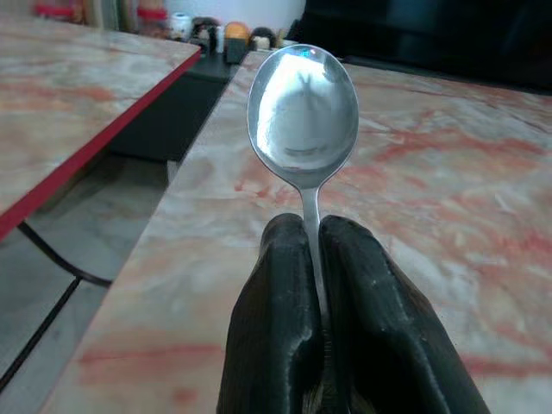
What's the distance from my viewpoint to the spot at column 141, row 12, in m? About 1.192 metres from the camera.
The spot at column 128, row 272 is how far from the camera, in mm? Its depth is about 241 millimetres.
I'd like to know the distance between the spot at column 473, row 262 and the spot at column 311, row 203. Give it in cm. Close to 25.4 centimetres.
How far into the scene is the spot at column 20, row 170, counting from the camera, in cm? Depth: 31.4 centimetres.
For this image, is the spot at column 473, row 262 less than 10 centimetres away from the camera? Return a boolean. False
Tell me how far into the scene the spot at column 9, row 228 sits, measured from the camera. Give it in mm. Looks like 266 millimetres.
